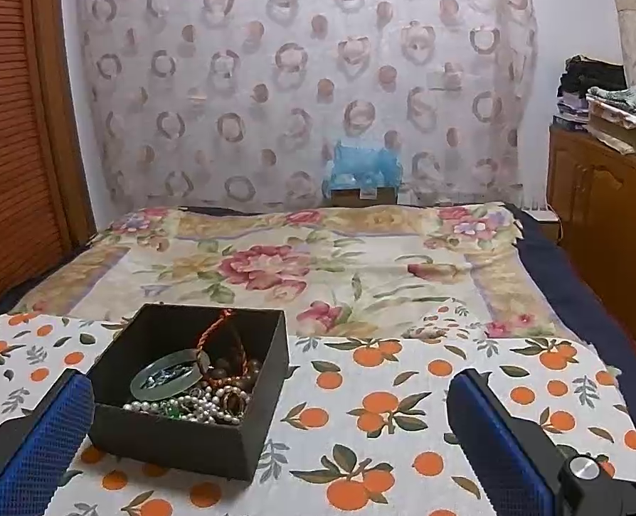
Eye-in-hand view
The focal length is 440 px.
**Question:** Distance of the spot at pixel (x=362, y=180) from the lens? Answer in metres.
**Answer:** Around 2.045 m.

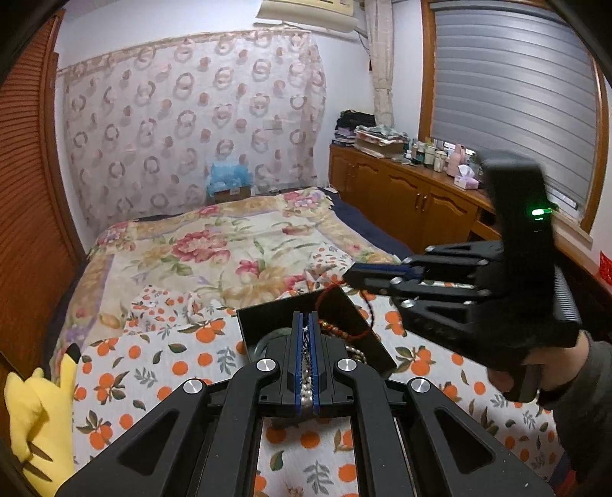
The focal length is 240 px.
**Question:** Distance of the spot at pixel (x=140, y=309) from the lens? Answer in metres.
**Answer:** Around 0.608 m.

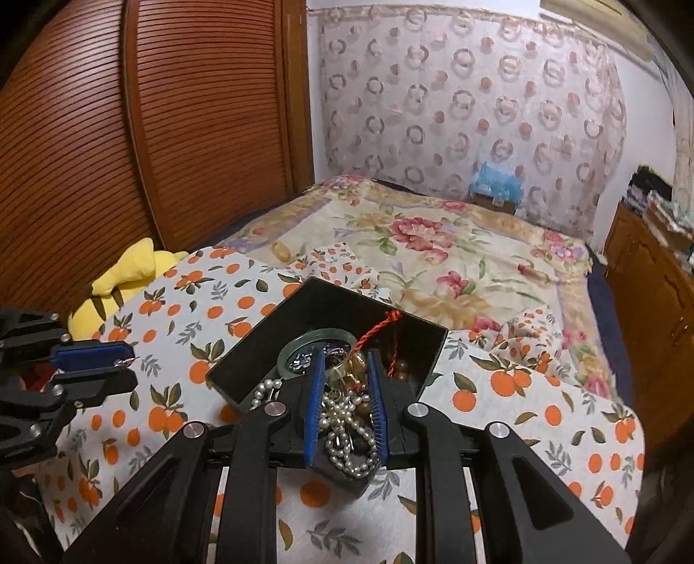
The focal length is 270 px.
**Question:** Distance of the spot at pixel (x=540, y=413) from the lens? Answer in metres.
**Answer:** Around 0.173 m.

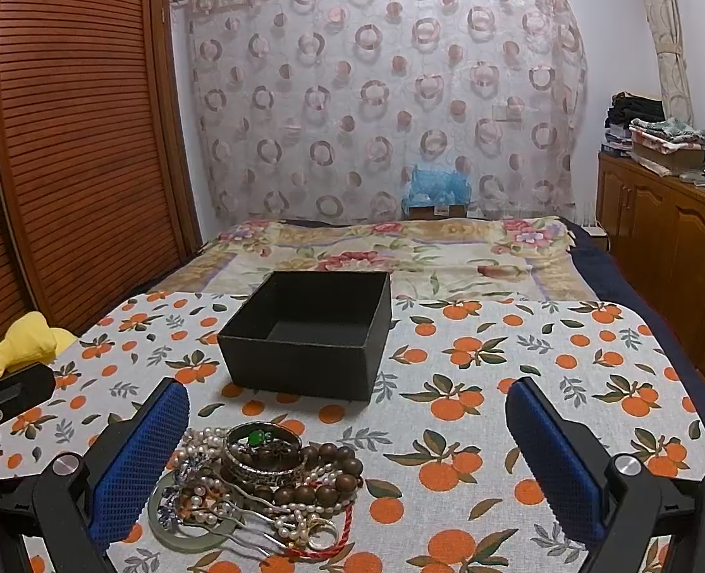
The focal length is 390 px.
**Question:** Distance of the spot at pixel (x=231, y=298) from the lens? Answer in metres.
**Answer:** Around 0.490 m.

